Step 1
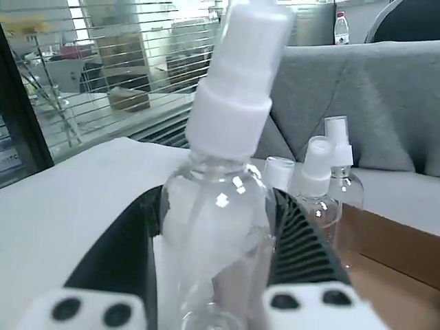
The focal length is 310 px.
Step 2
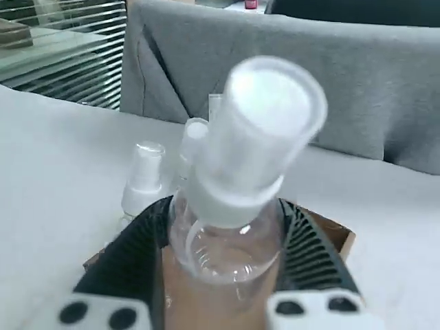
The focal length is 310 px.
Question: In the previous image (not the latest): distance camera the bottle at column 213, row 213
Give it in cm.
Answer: 11.4 centimetres

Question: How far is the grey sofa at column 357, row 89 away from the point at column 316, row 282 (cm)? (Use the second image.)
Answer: 36.3 centimetres

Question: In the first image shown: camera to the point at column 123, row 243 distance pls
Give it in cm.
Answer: 10.5 centimetres

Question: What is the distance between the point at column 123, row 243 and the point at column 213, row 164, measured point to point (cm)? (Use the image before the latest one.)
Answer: 4.0 centimetres

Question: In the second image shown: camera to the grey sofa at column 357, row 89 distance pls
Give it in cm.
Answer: 39.6 centimetres

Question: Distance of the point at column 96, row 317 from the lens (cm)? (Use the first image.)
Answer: 7.2 centimetres

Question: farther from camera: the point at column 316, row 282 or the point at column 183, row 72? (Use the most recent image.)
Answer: the point at column 183, row 72

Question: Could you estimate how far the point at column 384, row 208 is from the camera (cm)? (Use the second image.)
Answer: 40.5 centimetres

